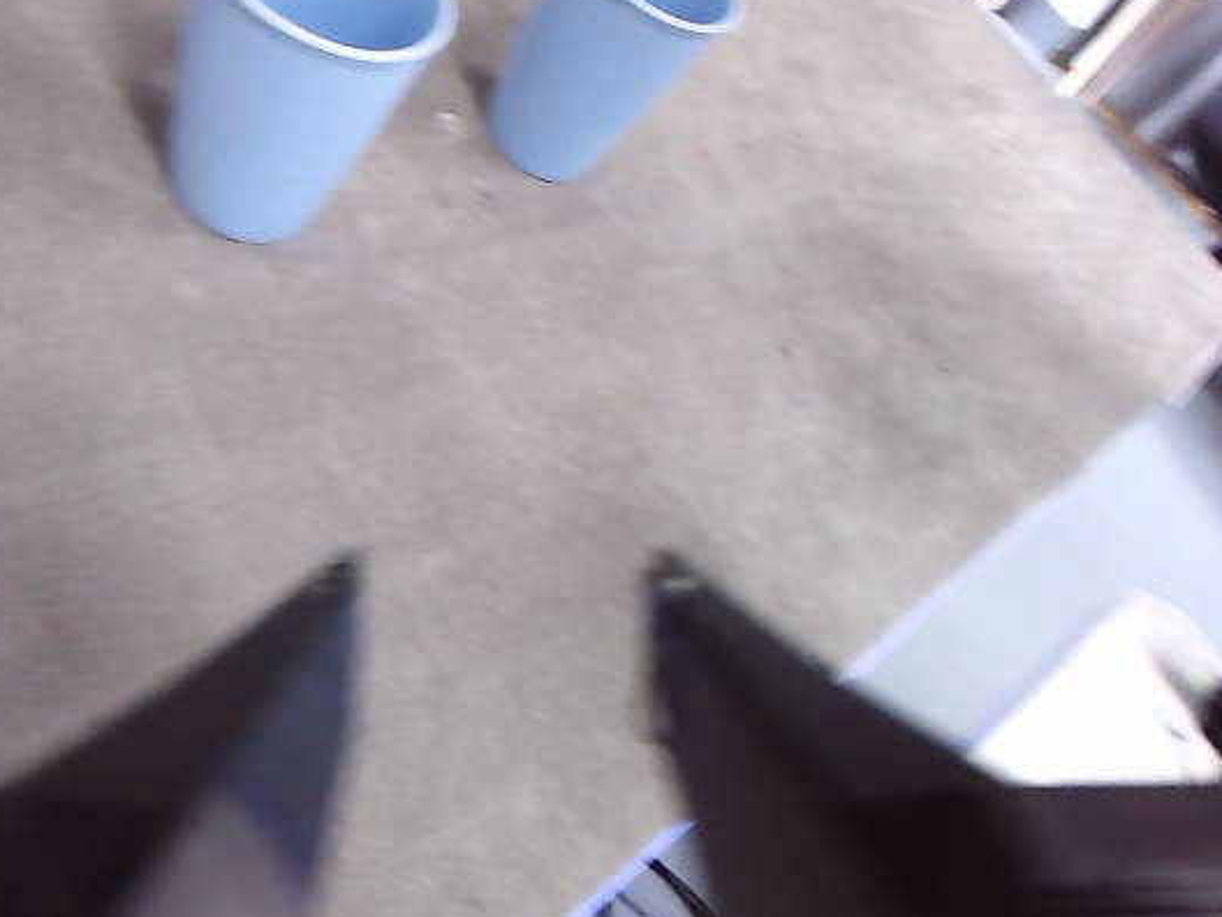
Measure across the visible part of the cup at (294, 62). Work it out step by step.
Actual size ≈ 7.6 cm
Edges: (181, 48), (415, 77)
Size in pixels = √((415 - 181)² + (77 - 48)²) = 236 px
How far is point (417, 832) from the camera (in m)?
0.305
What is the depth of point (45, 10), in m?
0.412
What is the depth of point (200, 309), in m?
0.369
